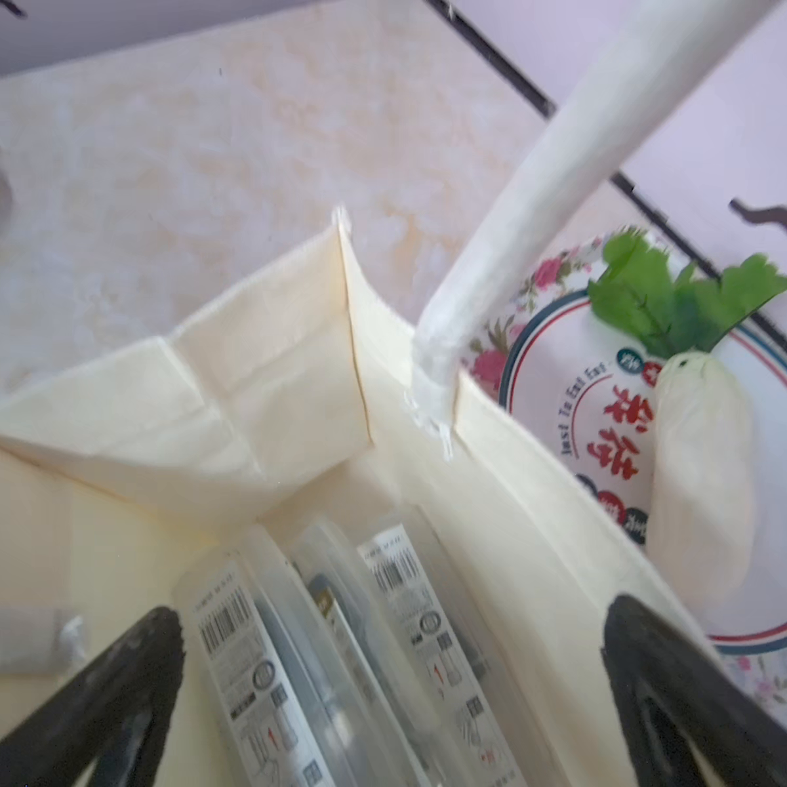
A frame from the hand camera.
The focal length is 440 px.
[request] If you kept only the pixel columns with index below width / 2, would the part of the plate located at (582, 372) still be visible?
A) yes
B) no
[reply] B) no
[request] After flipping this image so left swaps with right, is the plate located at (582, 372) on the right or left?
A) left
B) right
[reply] A) left
